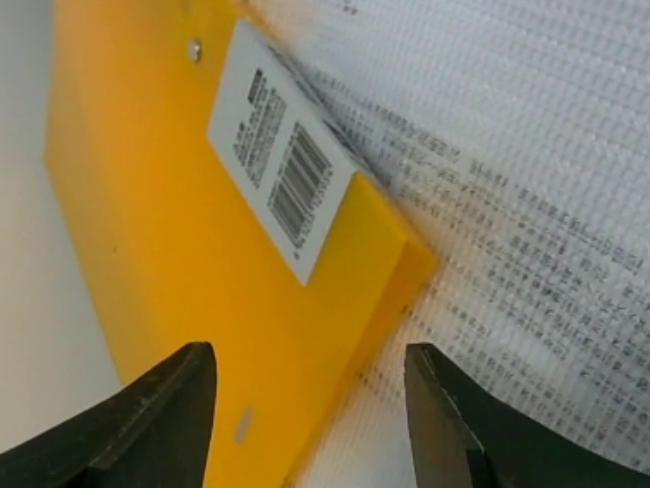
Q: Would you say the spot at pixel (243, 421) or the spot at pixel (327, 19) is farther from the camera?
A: The spot at pixel (243, 421), I'd say.
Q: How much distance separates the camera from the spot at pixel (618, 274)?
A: Approximately 12.9cm.
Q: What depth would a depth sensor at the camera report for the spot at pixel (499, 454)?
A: About 8.1cm from the camera.
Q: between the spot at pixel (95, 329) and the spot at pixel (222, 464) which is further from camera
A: The spot at pixel (95, 329) is the farther one.
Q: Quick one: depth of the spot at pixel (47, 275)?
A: Estimated at 41.8cm.
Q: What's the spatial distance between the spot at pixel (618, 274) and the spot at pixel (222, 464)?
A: Close to 17.7cm.
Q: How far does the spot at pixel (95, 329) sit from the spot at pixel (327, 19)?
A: About 28.4cm.
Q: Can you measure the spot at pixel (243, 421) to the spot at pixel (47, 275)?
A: Straight line: 24.0cm.
